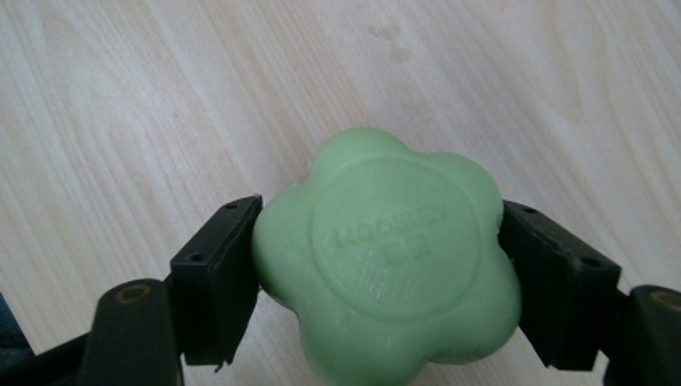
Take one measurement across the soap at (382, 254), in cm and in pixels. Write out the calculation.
Actual span ≈ 5.7 cm
Endpoints: (269, 293), (502, 214)
Span in pixels = √((502 − 269)² + (293 − 214)²) = 246 px
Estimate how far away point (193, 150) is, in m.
0.14
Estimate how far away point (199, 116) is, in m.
0.14
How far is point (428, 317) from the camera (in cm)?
6.6
